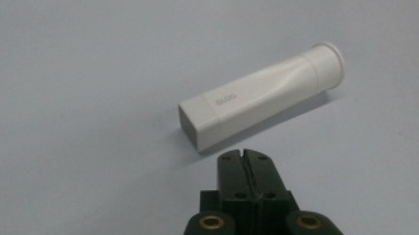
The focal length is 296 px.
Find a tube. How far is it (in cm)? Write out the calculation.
Pixel: (260, 94)
Edges: (183, 131), (340, 55)
Apparent size = √((340 - 183)² + (131 - 55)²) = 174 px
Physical size ≈ 9.2 cm
Distance = focal length · physical size / apparent size = 296 · 9.2 / 174 = 15.7 cm
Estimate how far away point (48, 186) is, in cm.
13.6
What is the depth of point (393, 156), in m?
0.152
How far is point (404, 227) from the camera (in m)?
0.133
